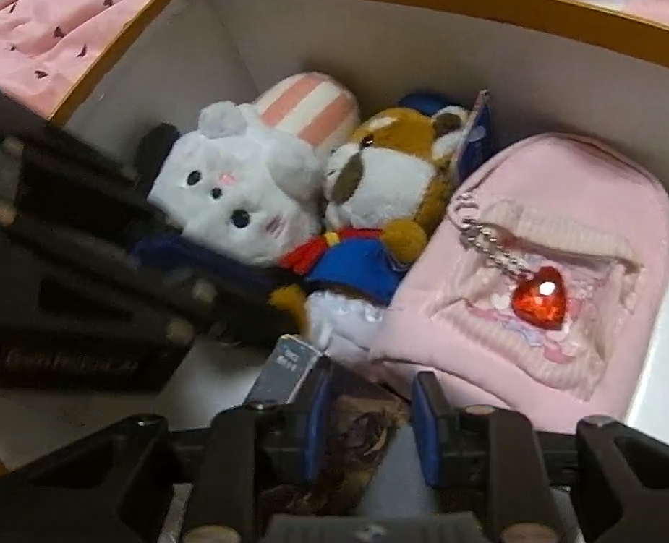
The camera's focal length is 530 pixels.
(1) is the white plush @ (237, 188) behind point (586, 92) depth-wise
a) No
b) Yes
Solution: b) Yes
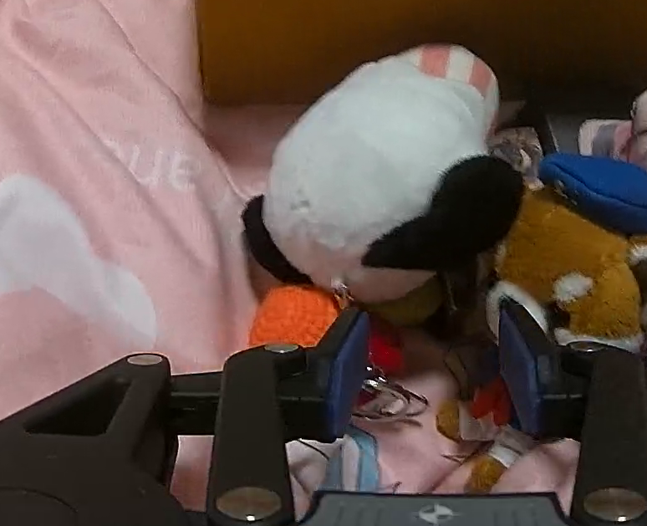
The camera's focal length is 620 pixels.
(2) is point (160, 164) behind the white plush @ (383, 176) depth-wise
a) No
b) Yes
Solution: b) Yes
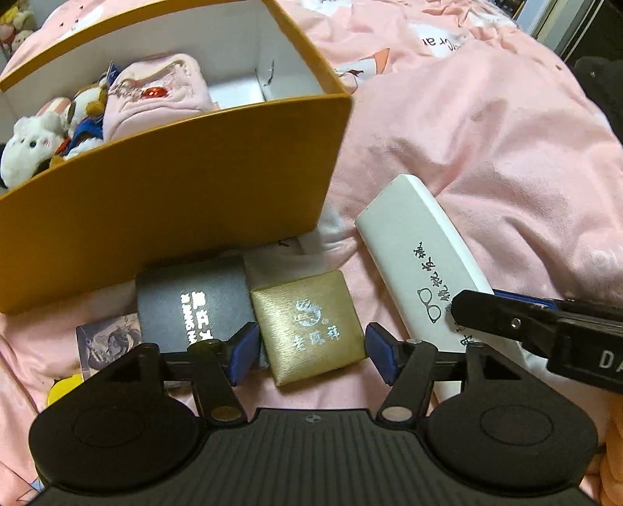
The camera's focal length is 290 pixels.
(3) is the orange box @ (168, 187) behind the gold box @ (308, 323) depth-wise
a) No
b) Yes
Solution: a) No
